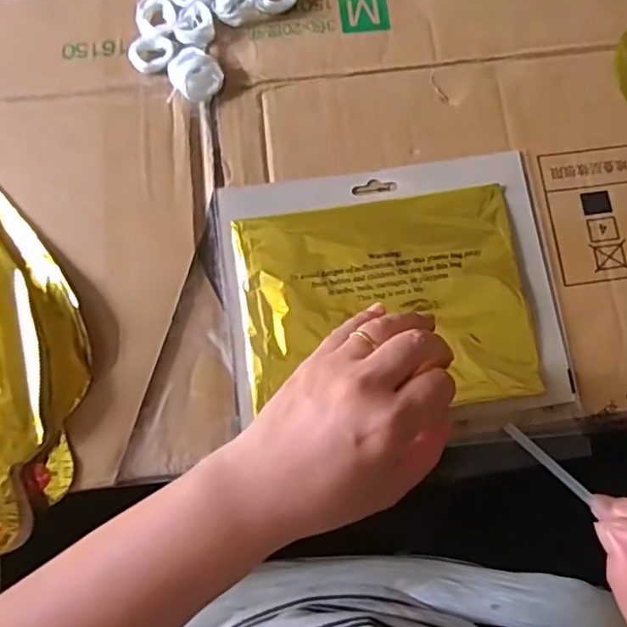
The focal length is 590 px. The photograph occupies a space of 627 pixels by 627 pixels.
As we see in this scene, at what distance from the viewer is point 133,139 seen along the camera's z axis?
0.404m

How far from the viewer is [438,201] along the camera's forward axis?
36.4 centimetres

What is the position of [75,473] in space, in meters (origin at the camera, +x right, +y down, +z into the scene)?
(-0.126, 0.088, 0.352)

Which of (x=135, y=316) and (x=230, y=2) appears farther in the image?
(x=230, y=2)

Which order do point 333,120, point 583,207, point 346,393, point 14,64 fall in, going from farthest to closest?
point 14,64, point 333,120, point 583,207, point 346,393

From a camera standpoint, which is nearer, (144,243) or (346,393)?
(346,393)

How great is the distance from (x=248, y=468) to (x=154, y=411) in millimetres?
107

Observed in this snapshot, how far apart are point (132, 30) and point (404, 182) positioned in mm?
215

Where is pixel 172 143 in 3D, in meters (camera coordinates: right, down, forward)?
(-0.086, -0.109, 0.403)

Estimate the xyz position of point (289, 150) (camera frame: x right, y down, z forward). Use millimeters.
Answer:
(-12, -106, 390)

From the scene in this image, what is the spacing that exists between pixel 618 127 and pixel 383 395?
9.97 inches

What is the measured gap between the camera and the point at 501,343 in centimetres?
33.4

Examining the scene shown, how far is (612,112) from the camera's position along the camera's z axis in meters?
0.364

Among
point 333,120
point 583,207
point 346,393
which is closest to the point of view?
point 346,393

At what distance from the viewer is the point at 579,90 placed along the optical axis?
1.221 ft

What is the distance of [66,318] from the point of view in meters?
0.366

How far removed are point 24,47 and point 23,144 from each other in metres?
0.085

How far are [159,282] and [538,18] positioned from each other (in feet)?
1.029

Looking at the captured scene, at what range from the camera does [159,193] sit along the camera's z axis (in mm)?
395

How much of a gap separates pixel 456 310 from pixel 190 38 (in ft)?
0.848

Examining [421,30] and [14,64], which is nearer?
[421,30]

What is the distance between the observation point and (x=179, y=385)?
14.30 inches

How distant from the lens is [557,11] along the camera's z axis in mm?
393
